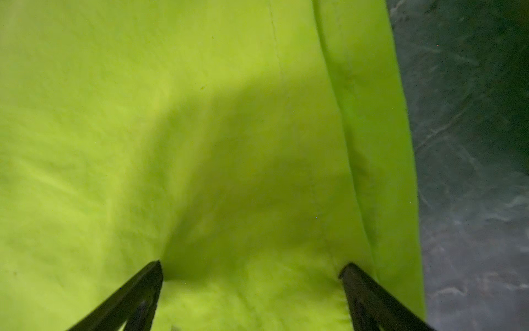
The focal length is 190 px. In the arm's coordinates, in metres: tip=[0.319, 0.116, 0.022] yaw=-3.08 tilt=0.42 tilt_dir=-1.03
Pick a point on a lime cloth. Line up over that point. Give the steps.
Lime cloth: pixel (204, 131)
Spot straight below the gripper: (252, 267)
Offset right in the image ~ -0.022 m
Offset up in the image ~ 0.065 m
Image right, in the arm's axes = (cos(yaw), sin(yaw)) = (cos(-3.08), sin(-3.08)) = (-0.998, -0.062)
Image up, in the arm's axes = (-sin(yaw), cos(yaw)) = (0.062, -0.998)
Move = offset right * image right + offset up * image up = -0.022 * (-0.998, -0.062) + 0.065 * (0.062, -0.998) = (0.026, -0.064) m
New position = tip + move = (0.319, 0.116) + (0.026, -0.064) = (0.345, 0.052) m
Distance to move = sqrt(0.026**2 + (-0.064)**2) = 0.069 m
Already lined up (within 0.02 m)? 0.069 >= 0.02, so no
